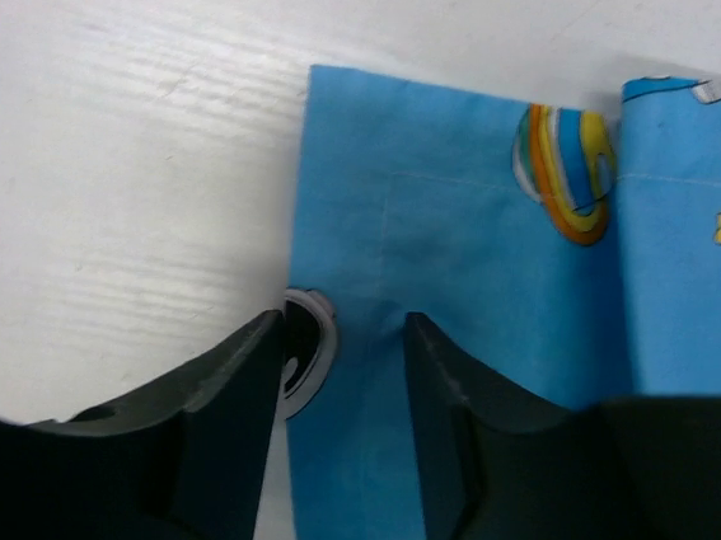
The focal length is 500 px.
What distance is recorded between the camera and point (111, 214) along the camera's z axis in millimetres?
141

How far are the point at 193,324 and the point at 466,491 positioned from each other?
106mm

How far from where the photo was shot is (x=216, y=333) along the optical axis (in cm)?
15.1

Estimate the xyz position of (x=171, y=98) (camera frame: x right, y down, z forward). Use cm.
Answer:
(-5.2, -4.7, 13.5)

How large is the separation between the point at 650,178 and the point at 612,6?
50 millimetres

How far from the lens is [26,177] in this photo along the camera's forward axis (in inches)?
5.39

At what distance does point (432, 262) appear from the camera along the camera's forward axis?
14.3 centimetres

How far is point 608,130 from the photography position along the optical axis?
14.4 centimetres

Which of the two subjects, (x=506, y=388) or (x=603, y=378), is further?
(x=603, y=378)

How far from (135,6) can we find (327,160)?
6.4cm

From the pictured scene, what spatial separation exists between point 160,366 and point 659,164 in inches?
6.38

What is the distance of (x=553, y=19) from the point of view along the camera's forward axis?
138mm

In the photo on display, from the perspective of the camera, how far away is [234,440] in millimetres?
97

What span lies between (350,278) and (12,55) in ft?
0.355

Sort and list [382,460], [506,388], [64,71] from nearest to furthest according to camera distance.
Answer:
[506,388] < [64,71] < [382,460]

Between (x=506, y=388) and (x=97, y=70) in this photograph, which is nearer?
(x=506, y=388)

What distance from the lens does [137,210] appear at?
14.1 cm

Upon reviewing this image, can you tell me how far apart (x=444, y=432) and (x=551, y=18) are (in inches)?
4.69

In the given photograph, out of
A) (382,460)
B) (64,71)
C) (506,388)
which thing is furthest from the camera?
(382,460)

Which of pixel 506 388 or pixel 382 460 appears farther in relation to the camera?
pixel 382 460

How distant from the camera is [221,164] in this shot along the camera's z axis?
140 mm

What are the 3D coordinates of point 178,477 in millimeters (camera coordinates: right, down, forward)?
(-25, 28, 68)

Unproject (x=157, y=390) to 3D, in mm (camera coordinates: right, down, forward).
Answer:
(-35, 21, 86)
